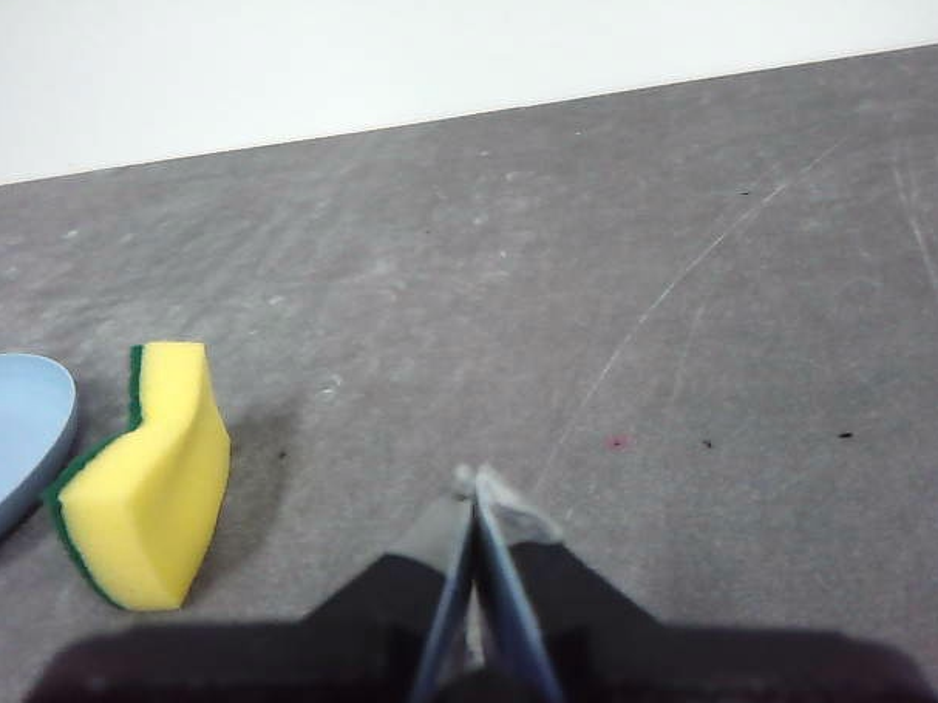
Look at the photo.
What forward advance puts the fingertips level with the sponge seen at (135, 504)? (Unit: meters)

0.092

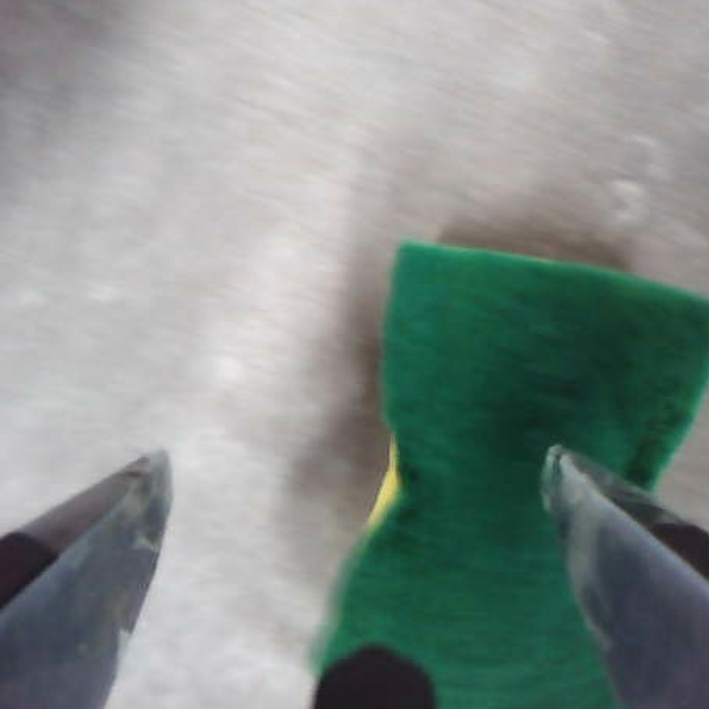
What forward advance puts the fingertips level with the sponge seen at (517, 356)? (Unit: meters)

0.046

